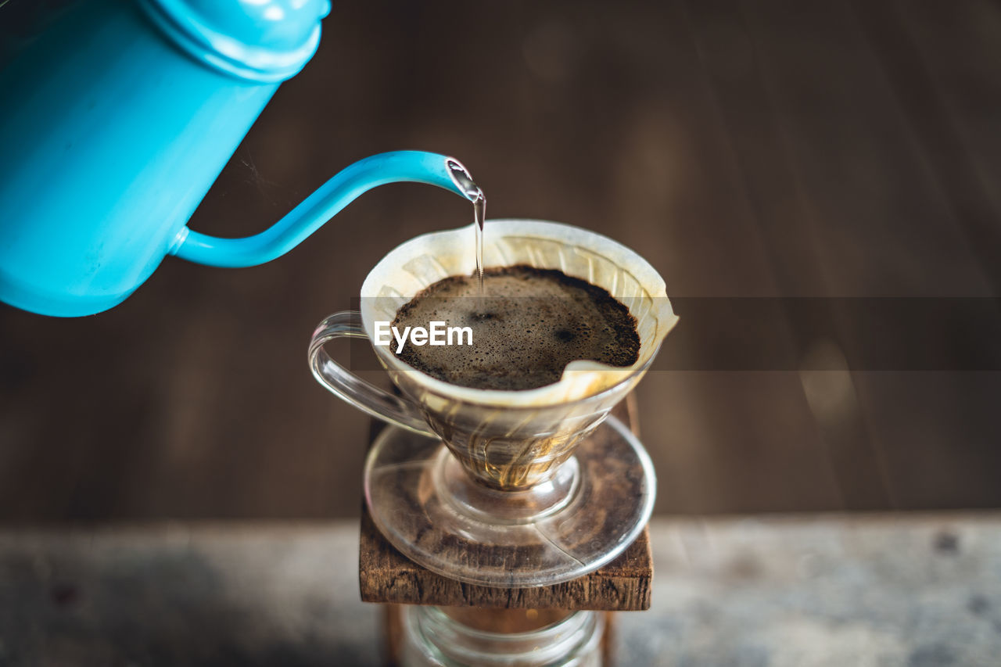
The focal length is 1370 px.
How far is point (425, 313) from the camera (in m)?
0.505
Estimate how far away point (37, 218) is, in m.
0.437
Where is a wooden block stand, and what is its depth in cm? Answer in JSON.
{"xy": [450, 593], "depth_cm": 49.8}
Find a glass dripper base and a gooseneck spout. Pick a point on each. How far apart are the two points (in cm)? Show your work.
Glass dripper base: at (514, 523), depth ≈ 50.7 cm
Gooseneck spout: at (325, 207), depth ≈ 47.1 cm
Gap in the image plane ≈ 13.1 cm
Depth gap = 50.7 − 47.1 = 3.6 cm
Total distance = √(gap in the image plane² + depth gap²) = √(13.1² + 3.6²) = 13.6 cm
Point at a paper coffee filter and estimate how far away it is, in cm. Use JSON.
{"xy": [532, 252], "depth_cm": 52.7}
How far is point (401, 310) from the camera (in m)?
0.503
